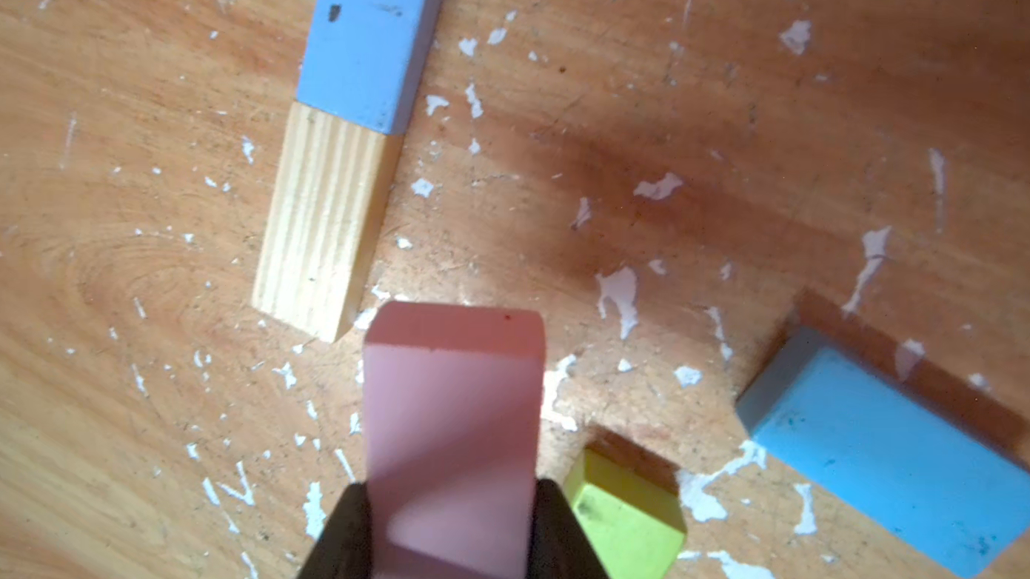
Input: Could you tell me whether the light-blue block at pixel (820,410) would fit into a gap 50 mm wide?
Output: Yes.
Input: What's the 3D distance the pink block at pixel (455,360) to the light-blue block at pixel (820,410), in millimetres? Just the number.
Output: 100
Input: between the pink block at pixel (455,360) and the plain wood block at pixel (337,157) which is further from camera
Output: plain wood block
